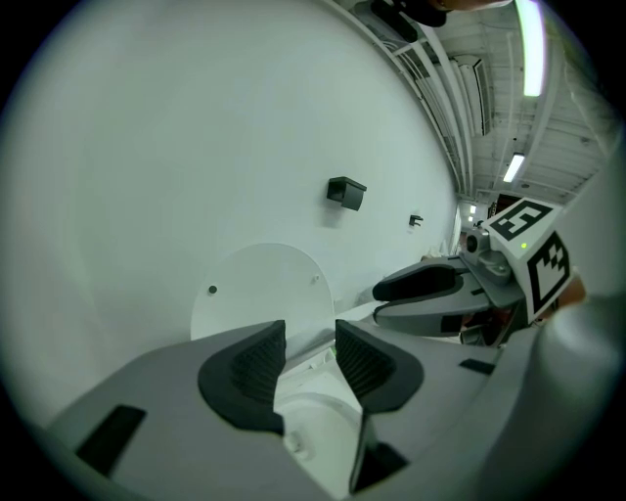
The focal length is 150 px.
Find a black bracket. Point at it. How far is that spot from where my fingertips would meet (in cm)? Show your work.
Where the fingertips would meet: at (322, 317), depth ≈ 11.0 cm
Black bracket: at (346, 191), depth ≈ 62.7 cm
Forward = object depth - fingertip depth = 62.7 - 11.0 = 51.7 cm
Right of the fingertips ≈ 14.8 cm
Down from the fingertips ≈ -31.6 cm
Distance = √(forward² + right² + down²) = √(51.7² + 14.8² + (-31.6)²) = 62.4 cm
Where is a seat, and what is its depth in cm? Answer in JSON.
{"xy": [256, 294], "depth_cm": 31.2}
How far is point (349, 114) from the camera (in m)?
0.63
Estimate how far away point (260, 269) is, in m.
0.31
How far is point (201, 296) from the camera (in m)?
0.24
